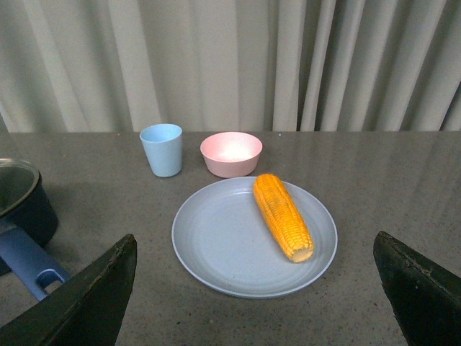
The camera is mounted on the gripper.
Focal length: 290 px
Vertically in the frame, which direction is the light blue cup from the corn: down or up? up
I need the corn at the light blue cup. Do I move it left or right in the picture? left
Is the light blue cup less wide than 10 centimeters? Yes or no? yes
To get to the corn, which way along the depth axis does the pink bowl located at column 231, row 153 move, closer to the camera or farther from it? closer
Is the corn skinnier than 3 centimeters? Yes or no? no
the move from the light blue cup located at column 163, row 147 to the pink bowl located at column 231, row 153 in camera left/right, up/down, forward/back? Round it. 12 centimeters right; 0 centimeters down; 10 centimeters forward
